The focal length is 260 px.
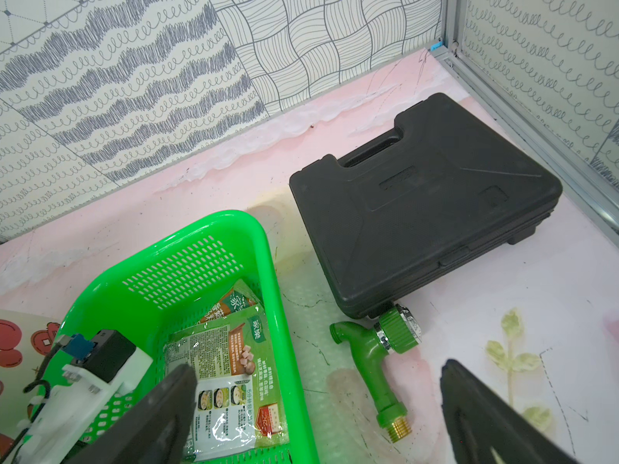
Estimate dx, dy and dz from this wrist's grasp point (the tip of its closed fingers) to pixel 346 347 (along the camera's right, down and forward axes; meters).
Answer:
(0.038, 0.067, 0.188)

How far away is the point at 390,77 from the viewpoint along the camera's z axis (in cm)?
48.0

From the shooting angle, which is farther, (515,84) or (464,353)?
(515,84)

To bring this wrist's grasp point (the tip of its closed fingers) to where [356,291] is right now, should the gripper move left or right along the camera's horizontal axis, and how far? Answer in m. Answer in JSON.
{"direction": "right", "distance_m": 0.042}

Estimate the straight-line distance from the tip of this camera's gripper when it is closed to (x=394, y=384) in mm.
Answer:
197

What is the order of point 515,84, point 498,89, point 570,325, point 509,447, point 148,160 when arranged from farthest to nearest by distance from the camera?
point 148,160 > point 498,89 > point 515,84 > point 570,325 > point 509,447

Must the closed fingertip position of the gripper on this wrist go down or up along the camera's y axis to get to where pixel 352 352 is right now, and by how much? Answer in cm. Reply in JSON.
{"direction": "down", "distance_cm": 6.4}

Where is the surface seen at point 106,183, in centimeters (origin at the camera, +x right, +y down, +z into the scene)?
(-49.5, -11.2, 64.0)

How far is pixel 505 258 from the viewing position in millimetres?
272

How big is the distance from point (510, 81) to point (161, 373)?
2.165 feet

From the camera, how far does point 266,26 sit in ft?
1.48

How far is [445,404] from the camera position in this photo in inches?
3.63

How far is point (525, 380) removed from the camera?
0.22 meters

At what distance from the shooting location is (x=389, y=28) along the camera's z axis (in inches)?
19.24

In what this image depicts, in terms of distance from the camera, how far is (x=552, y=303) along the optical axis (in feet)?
0.79

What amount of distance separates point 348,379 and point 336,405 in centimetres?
2.5

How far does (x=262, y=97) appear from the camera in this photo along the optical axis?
54.5 cm

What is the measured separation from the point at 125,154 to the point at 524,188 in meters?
0.72

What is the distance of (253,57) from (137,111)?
0.842 feet

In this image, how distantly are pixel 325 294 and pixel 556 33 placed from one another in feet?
1.37

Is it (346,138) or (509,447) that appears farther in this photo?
(346,138)

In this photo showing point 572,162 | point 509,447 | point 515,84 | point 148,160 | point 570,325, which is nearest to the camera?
point 509,447

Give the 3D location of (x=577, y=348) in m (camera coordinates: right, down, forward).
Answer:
(0.231, 0.094, 0.221)

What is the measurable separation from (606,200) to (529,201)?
17.0 centimetres

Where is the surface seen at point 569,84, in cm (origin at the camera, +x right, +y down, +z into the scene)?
(33.1, -17.5, 32.0)

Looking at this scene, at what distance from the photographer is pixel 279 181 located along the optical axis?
0.45m
